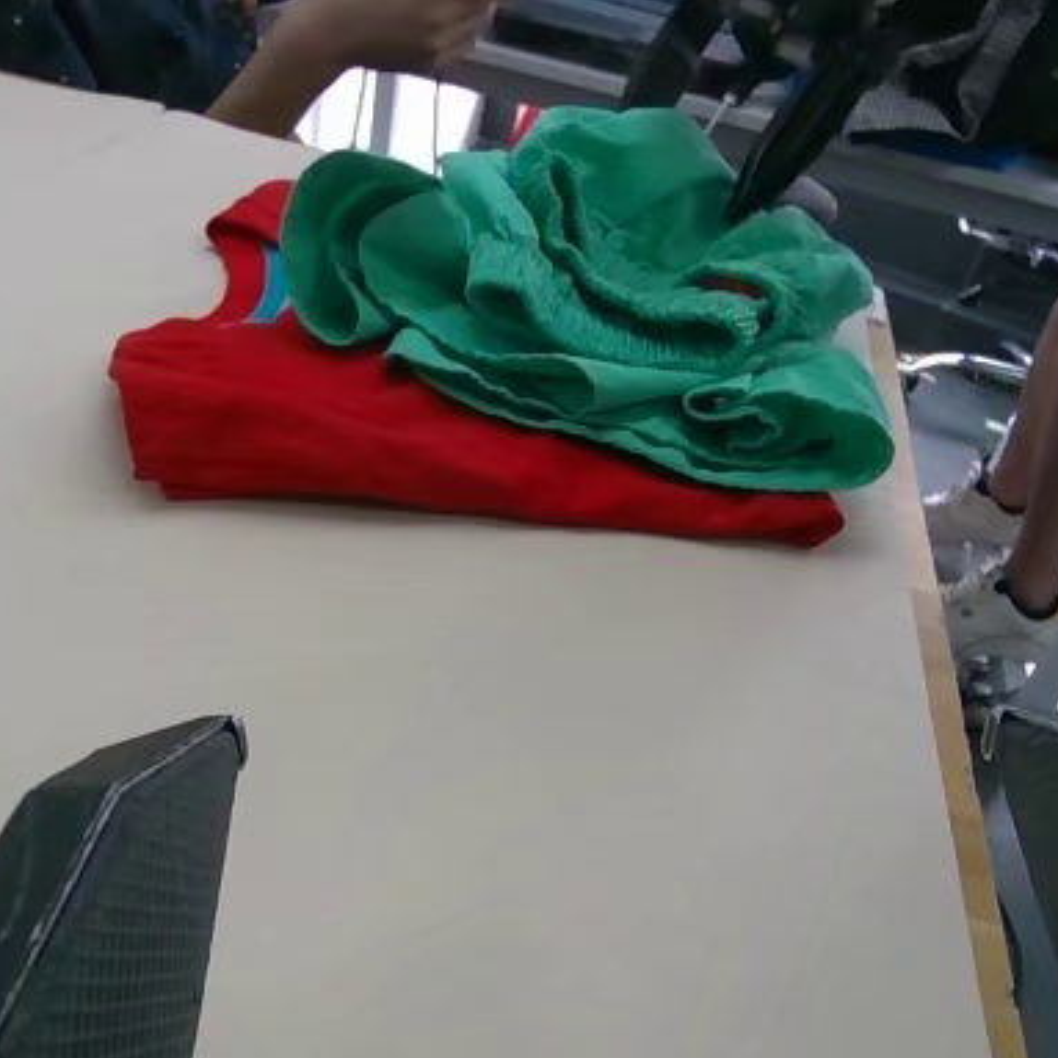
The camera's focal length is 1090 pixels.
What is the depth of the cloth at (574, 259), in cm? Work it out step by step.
Real span: about 20.2 cm
Edges: (306, 174), (832, 342)
Span in the image = sqrt((832 - 306)^2 + (342 - 174)^2) = 552 px
Depth = focal length * real span / span in the image = 1090 * 20.2 / 552 = 39.9 cm
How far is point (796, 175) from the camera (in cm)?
44.3
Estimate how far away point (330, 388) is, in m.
0.350
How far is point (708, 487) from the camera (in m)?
0.350
